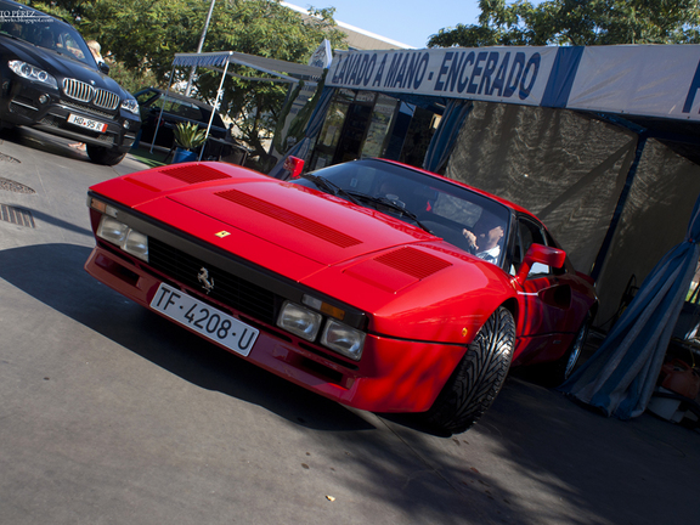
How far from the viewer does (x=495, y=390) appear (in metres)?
3.10

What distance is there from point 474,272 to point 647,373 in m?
2.76

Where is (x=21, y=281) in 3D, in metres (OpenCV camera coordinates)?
(-1.73, 0.10, 3.37)

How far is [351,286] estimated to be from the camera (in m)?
2.53

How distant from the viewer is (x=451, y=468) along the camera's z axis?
2833 mm

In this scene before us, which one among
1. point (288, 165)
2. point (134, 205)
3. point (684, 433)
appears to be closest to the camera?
point (134, 205)

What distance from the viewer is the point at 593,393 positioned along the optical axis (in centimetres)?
504

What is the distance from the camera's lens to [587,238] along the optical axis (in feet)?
29.8

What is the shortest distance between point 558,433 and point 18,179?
5272mm

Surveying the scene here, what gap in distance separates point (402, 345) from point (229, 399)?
2.56 ft

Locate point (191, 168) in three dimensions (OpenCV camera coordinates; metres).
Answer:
(-0.89, -0.53, 3.60)

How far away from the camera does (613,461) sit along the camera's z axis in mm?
3778

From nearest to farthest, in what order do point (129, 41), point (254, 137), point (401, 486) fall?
1. point (401, 486)
2. point (254, 137)
3. point (129, 41)

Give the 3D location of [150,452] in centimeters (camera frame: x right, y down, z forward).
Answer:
(-66, 62, 211)

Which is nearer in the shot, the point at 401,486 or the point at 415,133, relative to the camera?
the point at 401,486

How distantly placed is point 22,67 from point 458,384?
23.4 ft

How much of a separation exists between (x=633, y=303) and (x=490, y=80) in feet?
12.0

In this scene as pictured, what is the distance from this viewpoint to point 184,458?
7.03 feet

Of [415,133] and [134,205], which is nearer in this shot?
[134,205]

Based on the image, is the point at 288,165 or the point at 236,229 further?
the point at 288,165

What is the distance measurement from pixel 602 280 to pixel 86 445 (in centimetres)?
839

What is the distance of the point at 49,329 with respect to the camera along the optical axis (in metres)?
2.87

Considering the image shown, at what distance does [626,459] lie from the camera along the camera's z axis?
3.88m
